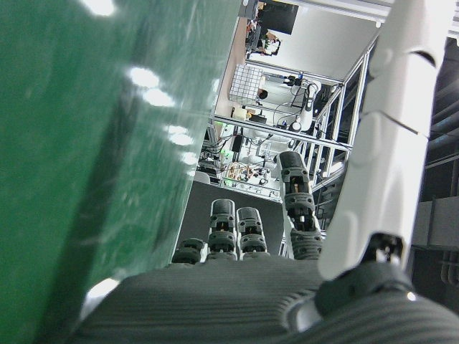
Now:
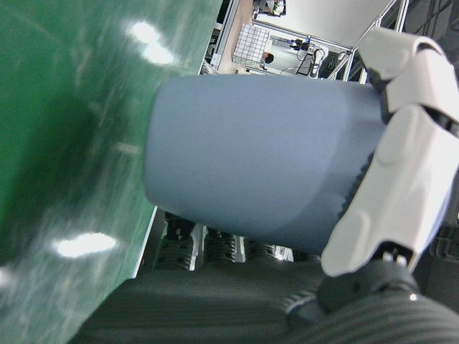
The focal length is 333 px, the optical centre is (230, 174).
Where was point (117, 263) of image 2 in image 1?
hidden
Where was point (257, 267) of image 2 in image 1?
on the gripper
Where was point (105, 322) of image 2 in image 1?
on the gripper
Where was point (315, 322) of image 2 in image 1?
on the gripper
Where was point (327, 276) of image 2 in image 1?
on the gripper
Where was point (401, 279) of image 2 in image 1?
on the gripper
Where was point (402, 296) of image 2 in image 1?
on the gripper
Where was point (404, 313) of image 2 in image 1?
on the gripper
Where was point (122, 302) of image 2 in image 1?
on the gripper
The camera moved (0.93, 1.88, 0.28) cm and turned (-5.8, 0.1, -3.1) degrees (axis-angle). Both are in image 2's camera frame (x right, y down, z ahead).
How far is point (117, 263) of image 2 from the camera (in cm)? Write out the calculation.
In image 1: hidden, so can't triangulate
Depth: about 21.4 cm
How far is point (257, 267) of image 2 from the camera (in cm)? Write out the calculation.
In image 1: it moves with the camera, so can't triangulate
Depth: about 9.6 cm
